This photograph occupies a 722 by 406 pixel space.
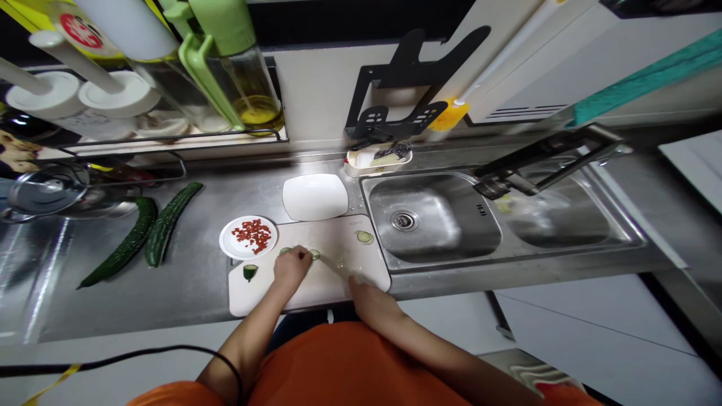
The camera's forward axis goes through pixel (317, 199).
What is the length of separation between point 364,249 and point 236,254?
0.33m

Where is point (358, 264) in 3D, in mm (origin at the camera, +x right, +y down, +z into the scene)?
(105, 222, 463)

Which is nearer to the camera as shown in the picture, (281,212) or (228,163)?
(281,212)

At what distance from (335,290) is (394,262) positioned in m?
0.19

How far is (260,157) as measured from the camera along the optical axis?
56.3 centimetres

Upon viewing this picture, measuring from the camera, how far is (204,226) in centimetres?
50.6

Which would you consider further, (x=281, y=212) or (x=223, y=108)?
(x=281, y=212)

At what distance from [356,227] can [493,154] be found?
57.8cm

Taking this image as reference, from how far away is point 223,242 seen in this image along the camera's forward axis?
461 mm

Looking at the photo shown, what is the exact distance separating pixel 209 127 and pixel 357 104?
28.5 centimetres

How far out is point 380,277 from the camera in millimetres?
444

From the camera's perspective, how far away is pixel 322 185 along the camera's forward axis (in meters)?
0.52

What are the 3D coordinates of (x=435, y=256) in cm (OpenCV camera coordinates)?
(43.0, 27.7, 65.3)

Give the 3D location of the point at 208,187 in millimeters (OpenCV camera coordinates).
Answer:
(-338, -47, 556)

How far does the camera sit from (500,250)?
510mm

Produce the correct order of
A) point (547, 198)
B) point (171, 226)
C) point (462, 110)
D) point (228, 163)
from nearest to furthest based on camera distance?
point (462, 110) → point (171, 226) → point (228, 163) → point (547, 198)

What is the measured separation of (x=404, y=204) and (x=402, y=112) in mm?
461

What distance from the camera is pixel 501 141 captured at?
586 millimetres

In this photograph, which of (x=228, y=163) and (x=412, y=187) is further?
(x=412, y=187)

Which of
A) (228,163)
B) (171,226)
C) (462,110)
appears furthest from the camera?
(228,163)

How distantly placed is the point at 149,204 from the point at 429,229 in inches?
36.58

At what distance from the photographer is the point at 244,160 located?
57.7 centimetres

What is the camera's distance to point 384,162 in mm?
497
